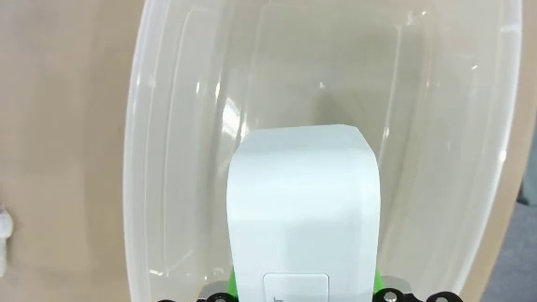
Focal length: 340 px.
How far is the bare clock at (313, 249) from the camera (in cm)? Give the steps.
Actual size ≈ 4.2 cm
Endpoints: (231, 251), (376, 248)
Size in the image = √((376 - 231)² + (251 - 248)²) = 145 px
Distance = focal length · actual size / size in the image = 340 · 4.2 / 145 = 9.8 cm
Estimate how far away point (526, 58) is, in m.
0.26
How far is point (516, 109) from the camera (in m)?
0.27
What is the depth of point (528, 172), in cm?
76.9
